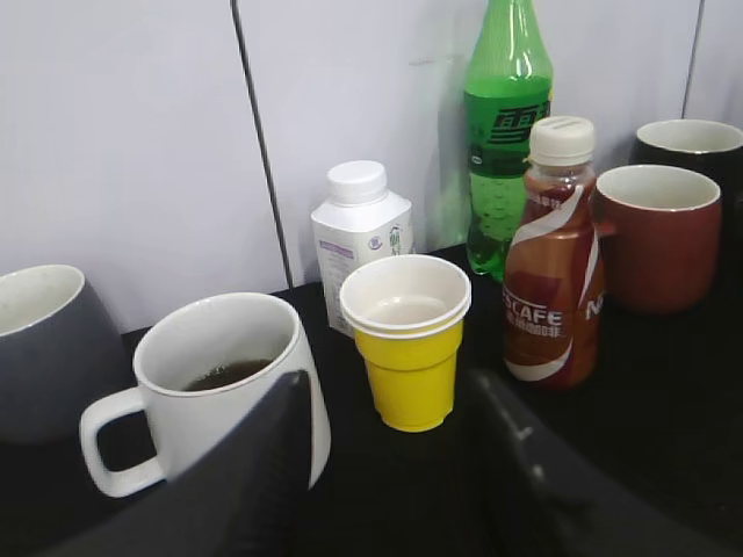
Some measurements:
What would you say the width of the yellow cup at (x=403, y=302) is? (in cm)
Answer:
Somewhere near 5.5 centimeters.
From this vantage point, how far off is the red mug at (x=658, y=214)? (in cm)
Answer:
About 35.9 centimeters.
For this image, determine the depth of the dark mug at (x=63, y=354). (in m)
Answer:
Around 0.324 meters.
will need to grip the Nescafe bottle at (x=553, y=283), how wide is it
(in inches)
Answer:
Somewhere near 1.8 inches.
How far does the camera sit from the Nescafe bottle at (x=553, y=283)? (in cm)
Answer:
Somewhere near 30.7 centimeters.
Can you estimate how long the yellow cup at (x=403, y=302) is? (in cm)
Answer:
Estimated 9.5 centimeters.
